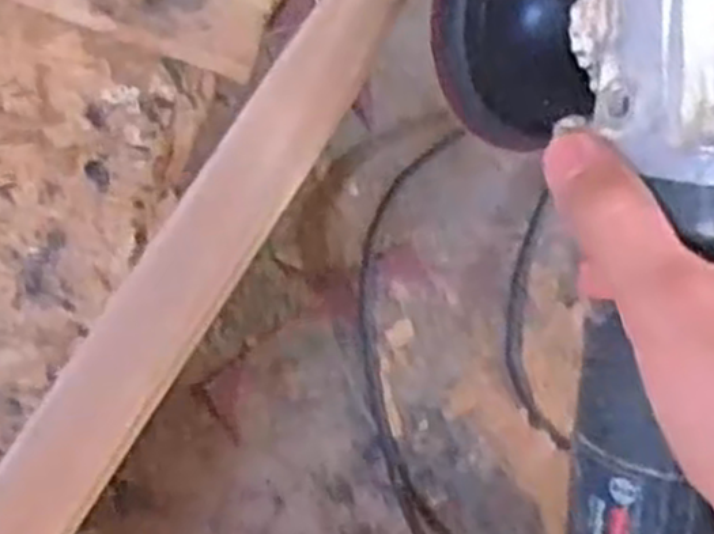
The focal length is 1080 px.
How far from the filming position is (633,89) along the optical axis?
32.6 cm

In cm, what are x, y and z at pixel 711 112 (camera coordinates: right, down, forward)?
(9.8, -4.4, 32.4)

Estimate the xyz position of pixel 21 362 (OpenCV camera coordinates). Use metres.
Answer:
(-0.140, 0.040, 0.434)

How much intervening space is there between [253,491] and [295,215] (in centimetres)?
16.2

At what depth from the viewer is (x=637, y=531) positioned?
368 millimetres

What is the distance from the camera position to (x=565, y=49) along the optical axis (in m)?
0.37

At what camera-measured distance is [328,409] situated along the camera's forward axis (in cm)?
61.7

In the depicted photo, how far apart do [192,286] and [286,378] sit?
223 mm

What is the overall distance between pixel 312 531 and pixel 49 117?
306 mm

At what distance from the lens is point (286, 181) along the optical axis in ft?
1.28

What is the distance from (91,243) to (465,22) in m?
0.17

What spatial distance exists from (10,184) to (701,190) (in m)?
0.26

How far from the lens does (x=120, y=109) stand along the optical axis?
43.1 centimetres

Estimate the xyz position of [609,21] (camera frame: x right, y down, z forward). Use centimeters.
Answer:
(7.4, -7.3, 33.7)

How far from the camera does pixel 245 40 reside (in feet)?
1.40

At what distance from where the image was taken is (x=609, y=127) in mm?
332

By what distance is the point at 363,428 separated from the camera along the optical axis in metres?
0.62
